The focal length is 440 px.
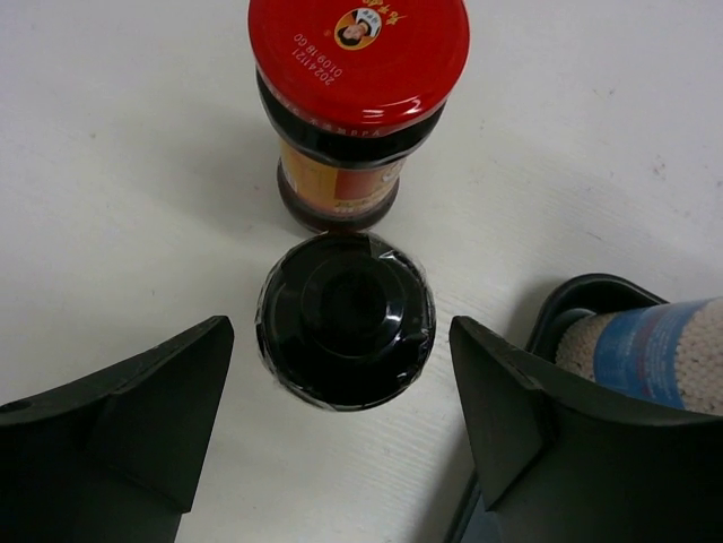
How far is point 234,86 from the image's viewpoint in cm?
26.3

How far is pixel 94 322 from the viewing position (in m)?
0.234

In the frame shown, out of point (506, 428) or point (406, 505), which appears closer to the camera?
point (506, 428)

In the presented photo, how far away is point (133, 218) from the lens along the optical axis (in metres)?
0.245

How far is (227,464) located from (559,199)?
0.805ft

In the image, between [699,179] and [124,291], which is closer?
[124,291]

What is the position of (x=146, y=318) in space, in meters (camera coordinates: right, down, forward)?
(-0.112, 0.022, 0.237)

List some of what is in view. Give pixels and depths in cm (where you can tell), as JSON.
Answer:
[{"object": "red-capped jar", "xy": [358, 68], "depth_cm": 12.5}, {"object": "black-capped grinder", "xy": [346, 320]}]

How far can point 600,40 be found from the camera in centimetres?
29.4

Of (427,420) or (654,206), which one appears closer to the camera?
(427,420)

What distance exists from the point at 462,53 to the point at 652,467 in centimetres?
12.0

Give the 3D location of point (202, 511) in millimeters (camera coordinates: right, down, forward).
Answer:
(-77, 120, 223)

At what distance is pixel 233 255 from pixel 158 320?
5.3cm

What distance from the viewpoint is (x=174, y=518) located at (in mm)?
103

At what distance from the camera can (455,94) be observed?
27.6cm

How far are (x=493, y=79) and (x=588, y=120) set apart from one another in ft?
0.220

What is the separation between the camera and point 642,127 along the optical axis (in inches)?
11.25

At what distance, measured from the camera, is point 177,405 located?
0.104 m
